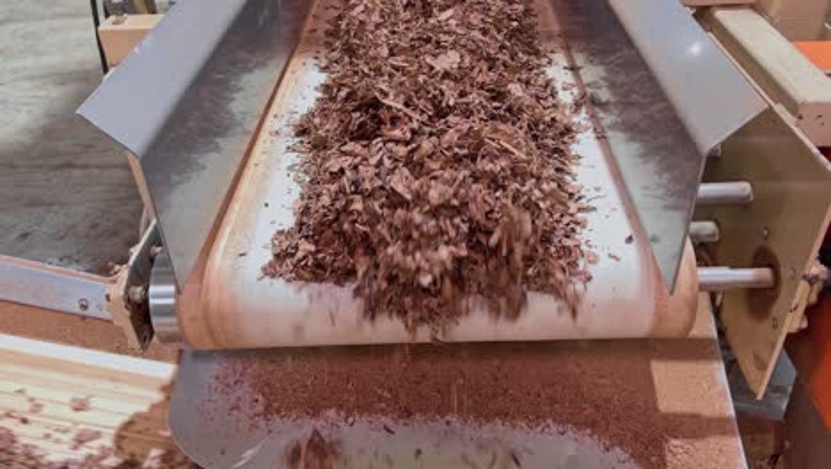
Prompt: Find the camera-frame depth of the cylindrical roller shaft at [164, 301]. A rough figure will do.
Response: About 46 inches

